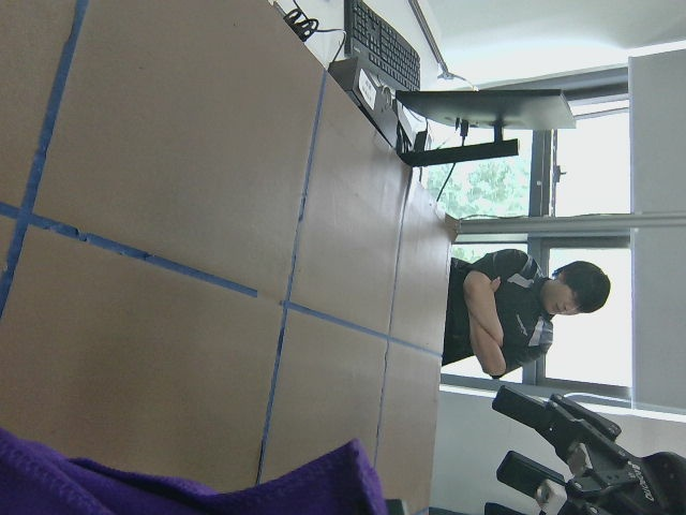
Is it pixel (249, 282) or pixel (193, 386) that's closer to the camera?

pixel (193, 386)

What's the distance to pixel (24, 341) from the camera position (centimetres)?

41.7

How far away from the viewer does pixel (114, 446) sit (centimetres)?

49.5

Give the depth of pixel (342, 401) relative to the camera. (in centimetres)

91.3

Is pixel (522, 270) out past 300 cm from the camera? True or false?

False

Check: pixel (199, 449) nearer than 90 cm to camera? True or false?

True

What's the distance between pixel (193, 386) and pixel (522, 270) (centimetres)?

183.1

